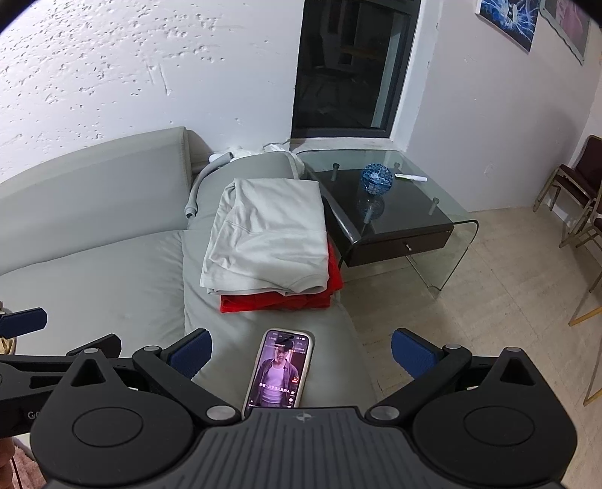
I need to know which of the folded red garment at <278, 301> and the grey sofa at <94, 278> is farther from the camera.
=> The grey sofa
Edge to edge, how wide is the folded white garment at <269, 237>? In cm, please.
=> 21.7 cm
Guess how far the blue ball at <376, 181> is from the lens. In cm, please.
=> 71.5 cm
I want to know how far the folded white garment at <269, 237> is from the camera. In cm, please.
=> 50.3 cm
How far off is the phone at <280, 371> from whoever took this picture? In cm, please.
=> 40.4 cm
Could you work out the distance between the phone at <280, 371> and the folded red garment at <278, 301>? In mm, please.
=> 122 mm
